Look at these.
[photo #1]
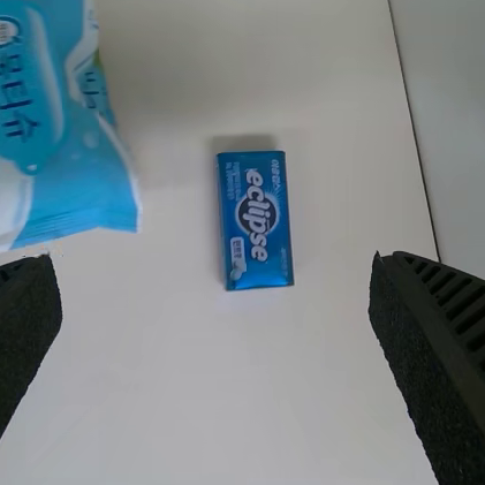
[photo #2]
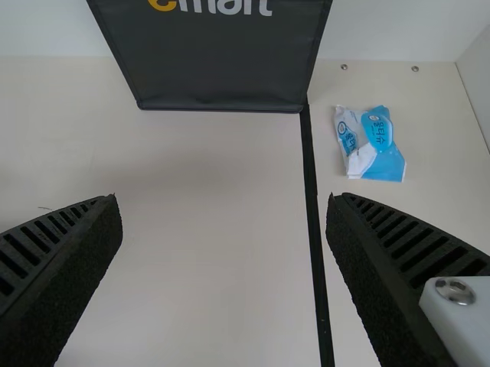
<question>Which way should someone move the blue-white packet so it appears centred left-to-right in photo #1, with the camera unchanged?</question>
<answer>right</answer>
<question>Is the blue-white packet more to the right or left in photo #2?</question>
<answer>right</answer>
